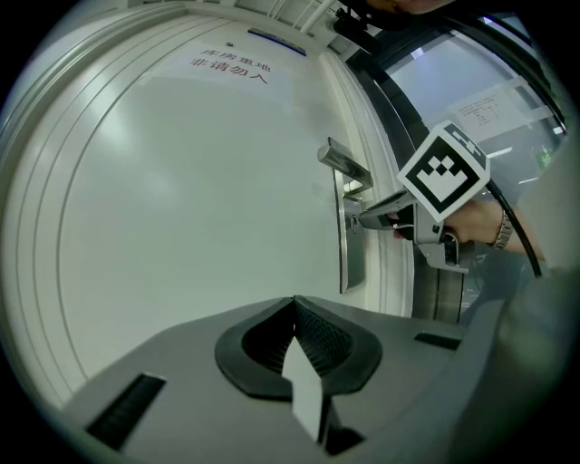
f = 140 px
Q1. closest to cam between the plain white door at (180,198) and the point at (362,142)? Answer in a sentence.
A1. The closer one is the plain white door at (180,198).

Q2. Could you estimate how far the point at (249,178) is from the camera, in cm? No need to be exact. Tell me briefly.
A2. Maybe 17 centimeters.

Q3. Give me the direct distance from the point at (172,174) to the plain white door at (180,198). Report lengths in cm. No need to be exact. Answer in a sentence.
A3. My estimate is 3 centimeters.

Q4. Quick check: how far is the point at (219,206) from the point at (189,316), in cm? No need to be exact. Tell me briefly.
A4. Close to 13 centimeters.

